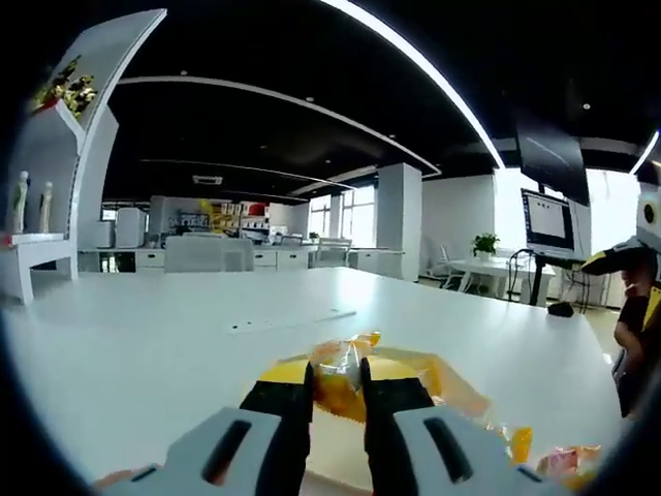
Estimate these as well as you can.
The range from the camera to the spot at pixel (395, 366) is 8.6cm.
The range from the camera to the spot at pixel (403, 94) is 215.1cm.
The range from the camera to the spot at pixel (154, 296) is 41.5cm.
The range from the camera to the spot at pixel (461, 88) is 167.7cm.
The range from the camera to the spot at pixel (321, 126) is 305.5cm.
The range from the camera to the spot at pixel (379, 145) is 356.6cm.
